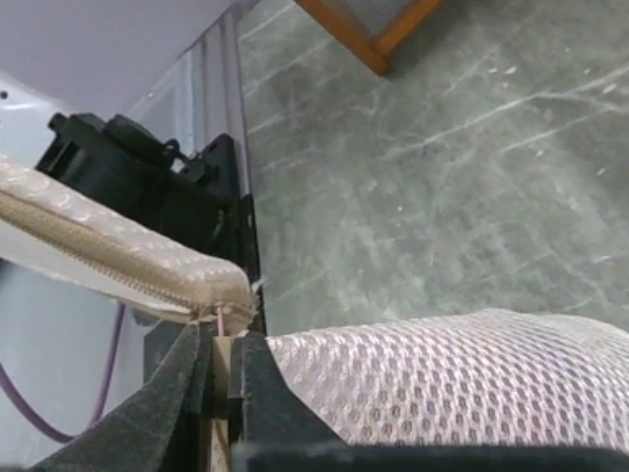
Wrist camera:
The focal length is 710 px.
Prompt: Range to point 477,48, in cm? Number only.
Response: 45.6

Prompt: Say whether point 572,302 sits closer to the lens than point 356,373 does. (yes/no)
Response: No.

Prompt: Could you check which is nearer to the camera, point 484,191 or point 113,271?
Response: point 113,271

Prompt: What's the depth of point 572,121 in this frame, in cm? Number only.
Response: 37.9

Prompt: Point 557,289 — depth, in cm? Number only.
Response: 34.0

